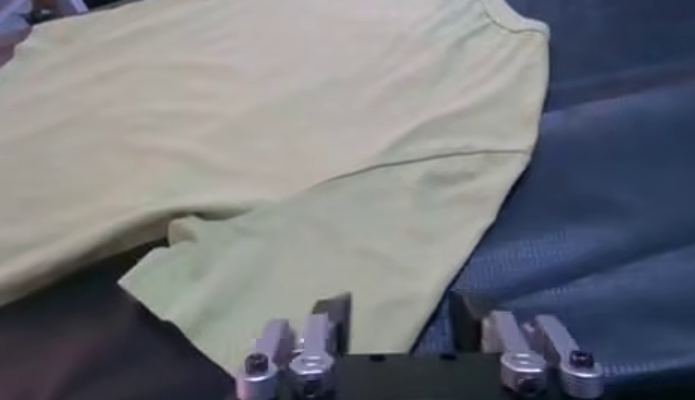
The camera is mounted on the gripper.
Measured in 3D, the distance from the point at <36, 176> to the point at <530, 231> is 14.5 in.
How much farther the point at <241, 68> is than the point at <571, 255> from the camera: 7.5 in.
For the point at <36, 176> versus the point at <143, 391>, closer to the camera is the point at <143, 391>.
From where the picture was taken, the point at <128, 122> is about 16.1 in away.
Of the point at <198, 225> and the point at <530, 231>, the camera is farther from the point at <198, 225>.
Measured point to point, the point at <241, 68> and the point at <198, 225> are 6.6 in apart.
